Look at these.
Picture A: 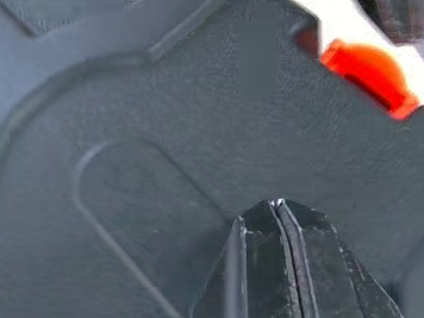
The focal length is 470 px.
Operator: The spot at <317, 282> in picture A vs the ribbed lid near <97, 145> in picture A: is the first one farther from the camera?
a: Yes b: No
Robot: b
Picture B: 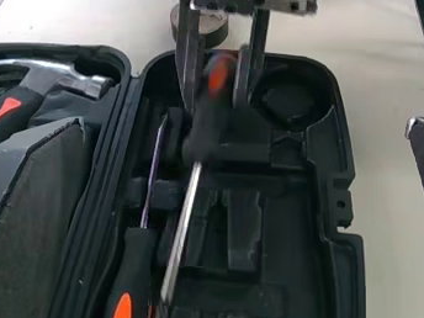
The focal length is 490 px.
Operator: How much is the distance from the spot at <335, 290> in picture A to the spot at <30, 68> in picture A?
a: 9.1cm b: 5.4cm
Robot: a
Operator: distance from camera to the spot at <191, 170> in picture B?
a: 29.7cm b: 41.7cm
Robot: a
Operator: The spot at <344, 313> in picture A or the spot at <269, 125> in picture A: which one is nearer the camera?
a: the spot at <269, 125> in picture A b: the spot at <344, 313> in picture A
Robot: b
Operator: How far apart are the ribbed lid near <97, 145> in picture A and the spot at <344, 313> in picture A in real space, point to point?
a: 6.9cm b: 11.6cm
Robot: a
